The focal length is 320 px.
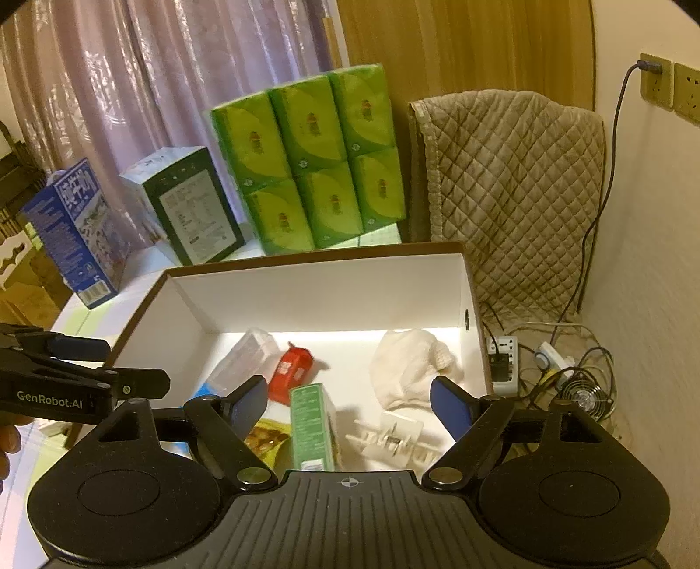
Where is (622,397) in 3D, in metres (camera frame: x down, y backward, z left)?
(0.203, -0.505, -0.595)

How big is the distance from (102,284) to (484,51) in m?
0.85

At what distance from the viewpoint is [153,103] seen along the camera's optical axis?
1.05 metres

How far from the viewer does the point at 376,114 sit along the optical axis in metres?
0.41

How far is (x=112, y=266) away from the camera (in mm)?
574

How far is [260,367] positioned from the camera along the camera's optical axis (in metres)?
0.36

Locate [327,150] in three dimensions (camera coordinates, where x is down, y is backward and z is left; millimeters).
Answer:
(-215, -425, 29)

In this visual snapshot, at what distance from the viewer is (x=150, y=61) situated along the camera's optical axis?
91.4 centimetres

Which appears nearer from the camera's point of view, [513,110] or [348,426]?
[348,426]

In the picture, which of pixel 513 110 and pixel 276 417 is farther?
pixel 513 110

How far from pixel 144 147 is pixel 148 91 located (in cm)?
28.0

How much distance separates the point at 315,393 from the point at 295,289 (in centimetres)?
12.2

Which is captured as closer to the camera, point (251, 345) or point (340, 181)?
point (251, 345)

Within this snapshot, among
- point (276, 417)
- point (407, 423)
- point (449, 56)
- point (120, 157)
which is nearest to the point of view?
point (407, 423)

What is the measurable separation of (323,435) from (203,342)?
0.841ft

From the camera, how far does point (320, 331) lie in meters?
0.39

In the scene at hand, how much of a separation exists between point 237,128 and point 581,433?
0.45 m

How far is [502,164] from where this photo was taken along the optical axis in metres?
0.50

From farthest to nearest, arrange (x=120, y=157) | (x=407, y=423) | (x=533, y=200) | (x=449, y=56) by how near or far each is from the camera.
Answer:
(x=120, y=157), (x=533, y=200), (x=449, y=56), (x=407, y=423)

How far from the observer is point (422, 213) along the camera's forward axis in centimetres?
58.3

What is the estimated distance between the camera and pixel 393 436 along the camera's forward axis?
24.4cm

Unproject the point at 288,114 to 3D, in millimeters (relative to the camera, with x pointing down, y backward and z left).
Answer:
(-249, -375, 79)

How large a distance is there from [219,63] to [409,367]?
1.39 metres
